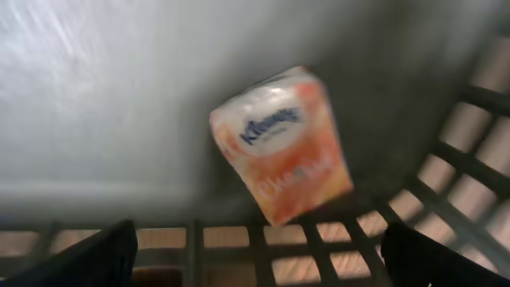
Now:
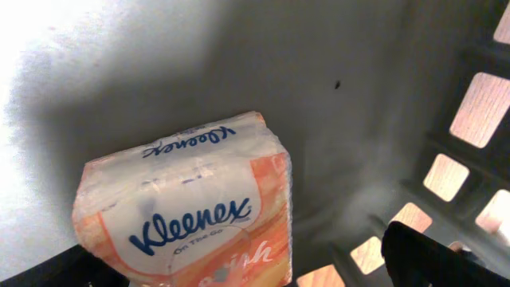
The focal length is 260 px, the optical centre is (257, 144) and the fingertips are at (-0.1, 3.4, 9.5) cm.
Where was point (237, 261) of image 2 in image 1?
[308, 167]
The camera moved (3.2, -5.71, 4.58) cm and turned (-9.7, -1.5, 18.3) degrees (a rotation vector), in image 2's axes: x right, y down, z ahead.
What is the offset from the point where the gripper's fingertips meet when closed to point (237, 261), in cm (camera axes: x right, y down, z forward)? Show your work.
Same point in image 1: (308, 167)
Lens distortion: small
Corrected for the turn = (308, 167) rotated by (9.7, 1.5, -18.3) degrees = (313, 105)
Disparity in y = 105 − 261 = -156 px
Pixels from centre = 105 − 144 = -39 px
Depth = (focal length × move down − pixels from centre × move ahead) / disparity = (260 × (-5.71) − (-39) × 4.58) / (-156) = (-1484.6 − (-178.62)) / (-156) = -1305.98 / (-156) = 8.4 cm
Right of the camera = (x − centre x) × depth / focal length = (237 − 257) × 8.4 / 260 = -0.6 cm
Down from the camera = (y − centre y) × depth / focal length = (261 − 144) × 8.4 / 260 = 3.8 cm
Offset = (right, down, depth) − fingertips = (-0.6, 3.8, 8.4) − (-0.1, 3.4, 9.5) = (-0.5, 0.4, -1.1) cm
Would the fingertips close on that exact spot? yes
